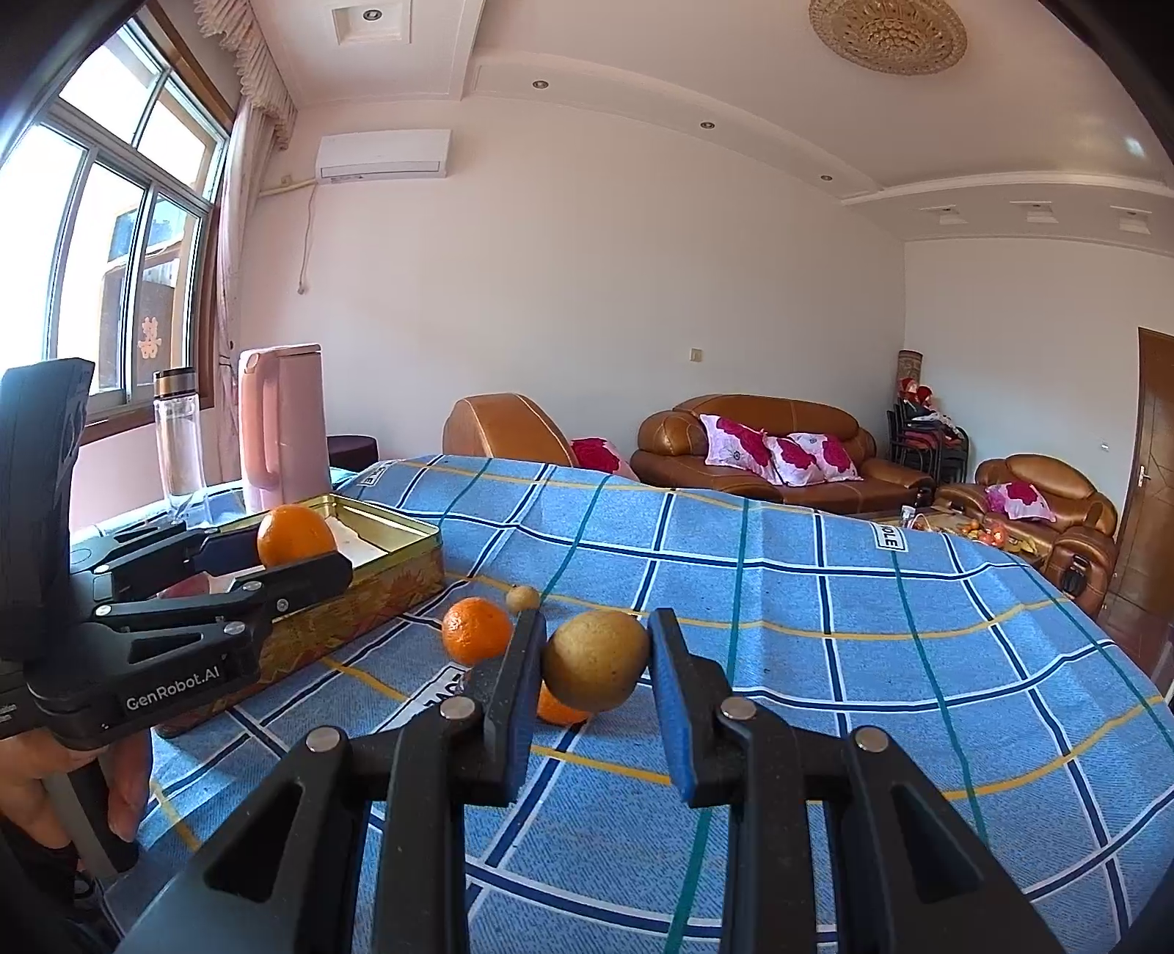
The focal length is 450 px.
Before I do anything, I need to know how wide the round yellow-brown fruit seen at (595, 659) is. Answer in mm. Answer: 24 mm
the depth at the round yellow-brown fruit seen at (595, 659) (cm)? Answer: 10.2 cm
